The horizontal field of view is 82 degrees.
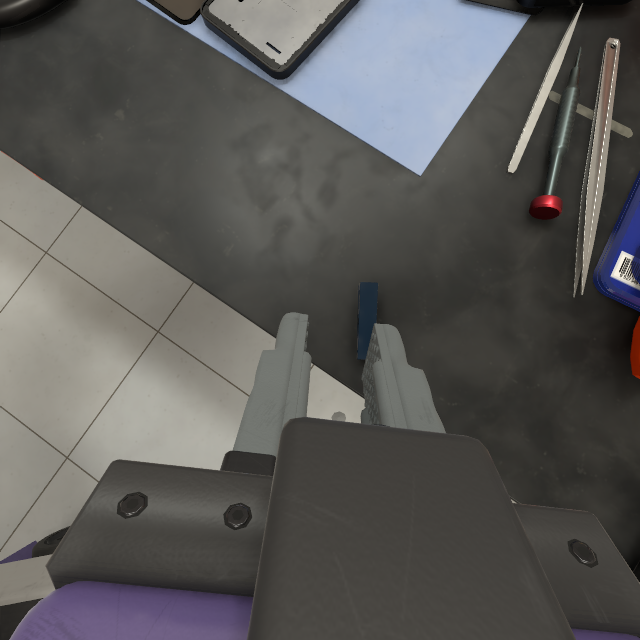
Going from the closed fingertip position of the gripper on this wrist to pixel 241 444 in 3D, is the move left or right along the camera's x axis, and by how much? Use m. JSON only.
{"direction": "left", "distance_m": 0.026}

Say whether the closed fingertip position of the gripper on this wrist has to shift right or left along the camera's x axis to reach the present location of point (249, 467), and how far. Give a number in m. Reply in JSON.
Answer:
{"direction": "left", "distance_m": 0.023}

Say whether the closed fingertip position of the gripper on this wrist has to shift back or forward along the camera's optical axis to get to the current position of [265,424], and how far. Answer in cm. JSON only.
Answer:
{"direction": "back", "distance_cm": 6.4}

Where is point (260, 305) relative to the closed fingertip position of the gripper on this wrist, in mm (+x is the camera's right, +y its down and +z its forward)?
(-43, -20, 64)

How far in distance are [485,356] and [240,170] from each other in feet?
0.618

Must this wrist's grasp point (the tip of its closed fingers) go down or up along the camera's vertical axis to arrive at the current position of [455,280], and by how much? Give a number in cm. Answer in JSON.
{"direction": "up", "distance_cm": 3.5}

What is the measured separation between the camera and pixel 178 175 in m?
0.234

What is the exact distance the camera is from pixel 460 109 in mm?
232

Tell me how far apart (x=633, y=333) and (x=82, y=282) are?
1.159 metres

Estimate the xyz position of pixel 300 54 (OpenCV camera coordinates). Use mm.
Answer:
(-12, -168, 232)

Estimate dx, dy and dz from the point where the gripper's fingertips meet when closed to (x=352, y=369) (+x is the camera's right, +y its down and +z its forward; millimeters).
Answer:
(12, 18, 58)

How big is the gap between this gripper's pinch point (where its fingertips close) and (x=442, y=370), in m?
0.088

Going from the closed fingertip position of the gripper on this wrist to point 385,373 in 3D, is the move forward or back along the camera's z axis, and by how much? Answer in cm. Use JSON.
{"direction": "back", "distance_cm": 3.6}

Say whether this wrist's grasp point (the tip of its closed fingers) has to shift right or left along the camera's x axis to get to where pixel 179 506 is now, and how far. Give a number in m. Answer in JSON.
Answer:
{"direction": "left", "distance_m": 0.031}

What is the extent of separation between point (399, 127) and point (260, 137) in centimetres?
8.8

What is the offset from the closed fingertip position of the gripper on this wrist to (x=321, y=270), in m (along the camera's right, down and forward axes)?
(-0.006, -0.041, 0.066)

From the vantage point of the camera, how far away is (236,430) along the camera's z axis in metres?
0.948

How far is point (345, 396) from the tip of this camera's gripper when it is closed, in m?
0.815

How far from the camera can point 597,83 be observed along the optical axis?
0.232 meters

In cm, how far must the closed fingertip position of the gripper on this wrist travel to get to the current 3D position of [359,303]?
5.4
